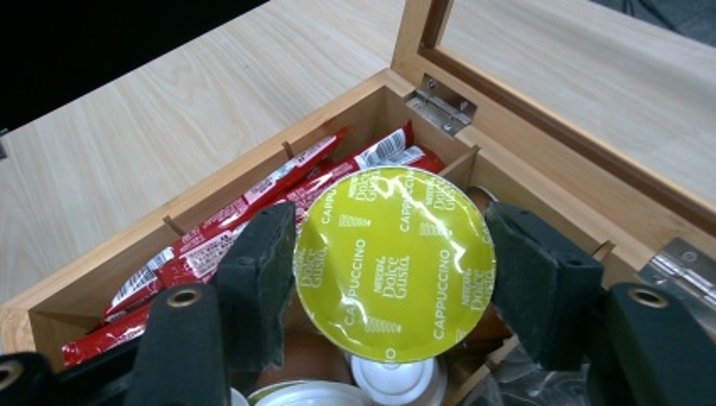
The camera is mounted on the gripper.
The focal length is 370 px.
Q: Distance from camera to the yellow-green coffee capsule: does it exceed 3.4 centimetres? Return a boolean. Not visible? Then just say 'NOT_FOUND'.
A: true
Q: Pixel (112, 220) and pixel (564, 124): distance (cm)?
A: ~30.4 centimetres
